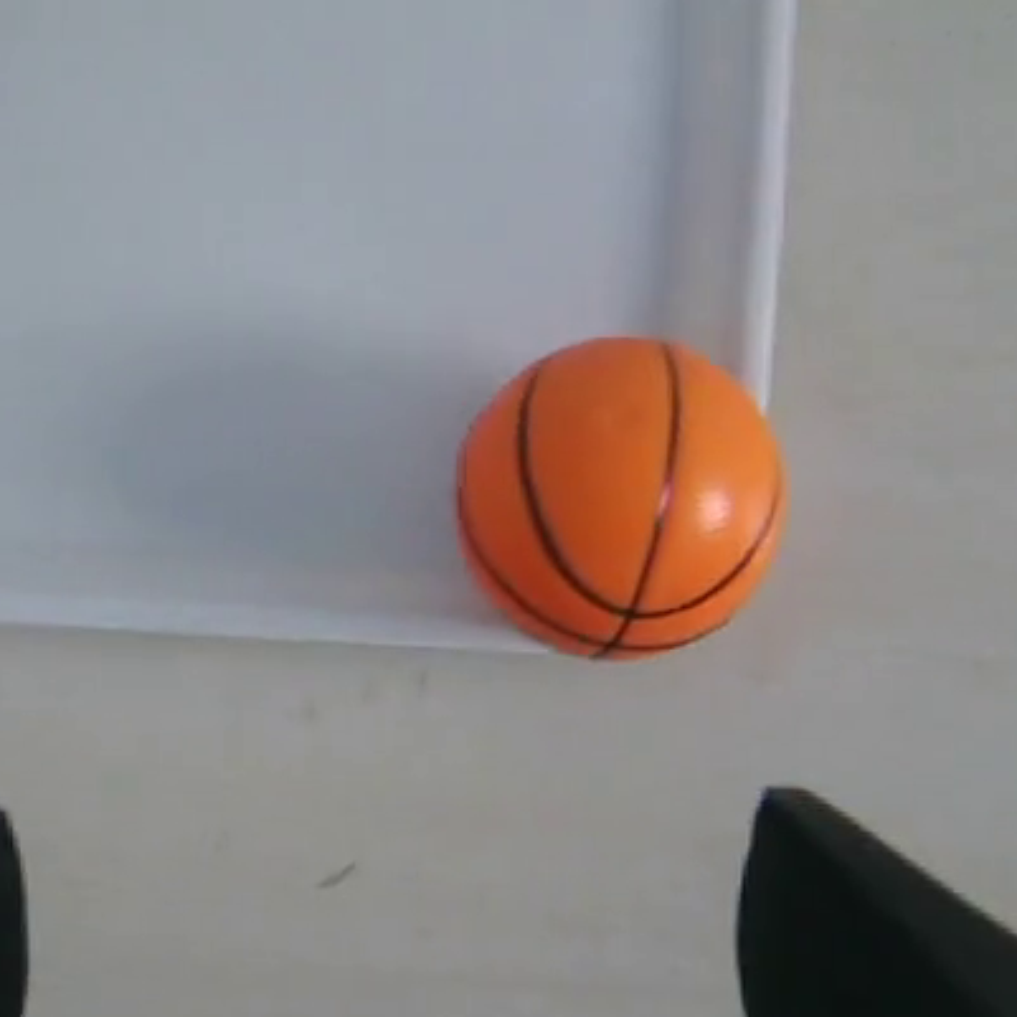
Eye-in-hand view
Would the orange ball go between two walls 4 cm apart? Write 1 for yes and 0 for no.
0
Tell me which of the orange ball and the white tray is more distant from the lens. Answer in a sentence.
Of the orange ball and the white tray, the one with the larger depth is the white tray.
